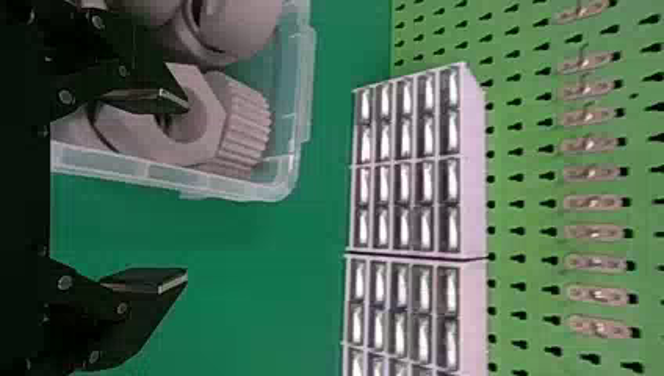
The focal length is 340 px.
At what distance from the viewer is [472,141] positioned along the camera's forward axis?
0.60 m

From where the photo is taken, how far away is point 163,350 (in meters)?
0.37

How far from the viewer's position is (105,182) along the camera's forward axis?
334mm

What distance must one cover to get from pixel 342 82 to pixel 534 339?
0.59 m

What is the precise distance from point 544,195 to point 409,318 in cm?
32.9

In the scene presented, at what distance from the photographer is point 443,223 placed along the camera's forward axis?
1.811 feet

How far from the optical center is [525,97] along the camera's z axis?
2.113ft

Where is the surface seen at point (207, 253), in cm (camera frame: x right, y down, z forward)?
(-15.7, 7.7, 42.0)

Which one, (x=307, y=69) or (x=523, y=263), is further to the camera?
(x=523, y=263)

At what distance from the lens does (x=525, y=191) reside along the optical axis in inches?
24.50

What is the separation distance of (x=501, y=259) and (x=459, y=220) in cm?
17.2

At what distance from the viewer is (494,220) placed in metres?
0.65

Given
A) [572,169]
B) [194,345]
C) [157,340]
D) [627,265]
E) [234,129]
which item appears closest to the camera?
[234,129]

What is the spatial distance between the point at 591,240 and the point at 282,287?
0.51m

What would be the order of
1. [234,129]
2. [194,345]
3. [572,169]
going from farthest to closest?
1. [572,169]
2. [194,345]
3. [234,129]

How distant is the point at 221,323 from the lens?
16.97 inches

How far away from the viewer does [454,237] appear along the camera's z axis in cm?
53.4

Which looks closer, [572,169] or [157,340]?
[157,340]

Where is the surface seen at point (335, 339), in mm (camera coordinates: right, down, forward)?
(4, 271, 616)

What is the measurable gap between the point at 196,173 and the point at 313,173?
342mm

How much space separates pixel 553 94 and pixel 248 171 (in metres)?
0.58

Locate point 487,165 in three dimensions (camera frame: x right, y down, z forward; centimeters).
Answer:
(30.6, -5.1, 66.9)

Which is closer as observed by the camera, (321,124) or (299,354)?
(299,354)
